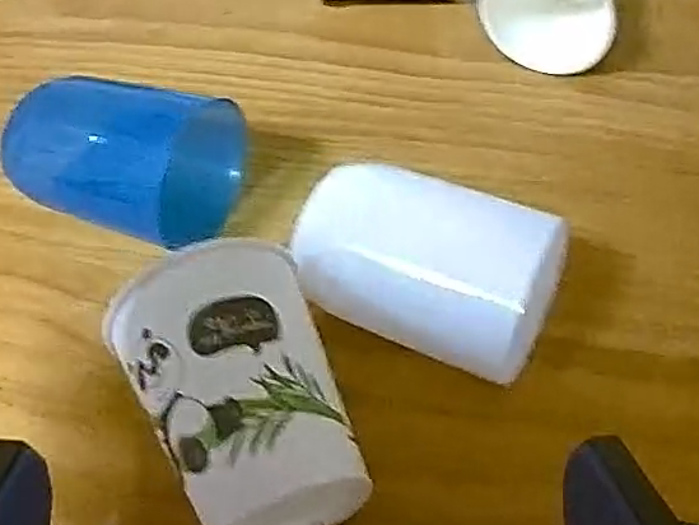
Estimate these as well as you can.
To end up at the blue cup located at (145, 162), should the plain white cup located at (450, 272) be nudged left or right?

left

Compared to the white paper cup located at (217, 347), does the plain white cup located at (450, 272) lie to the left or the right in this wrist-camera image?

right

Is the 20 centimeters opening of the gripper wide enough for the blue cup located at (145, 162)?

yes

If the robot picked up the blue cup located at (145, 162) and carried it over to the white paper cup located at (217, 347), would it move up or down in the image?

down

